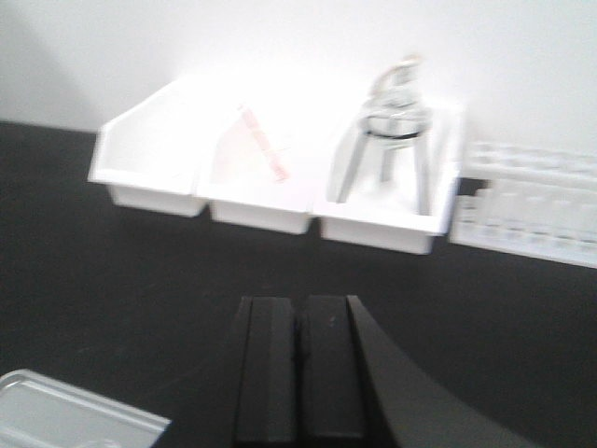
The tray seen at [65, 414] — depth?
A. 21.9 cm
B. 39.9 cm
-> B
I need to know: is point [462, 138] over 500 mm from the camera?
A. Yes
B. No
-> A
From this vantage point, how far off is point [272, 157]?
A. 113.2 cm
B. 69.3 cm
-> B
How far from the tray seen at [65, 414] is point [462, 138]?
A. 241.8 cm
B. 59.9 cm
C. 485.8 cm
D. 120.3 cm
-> B
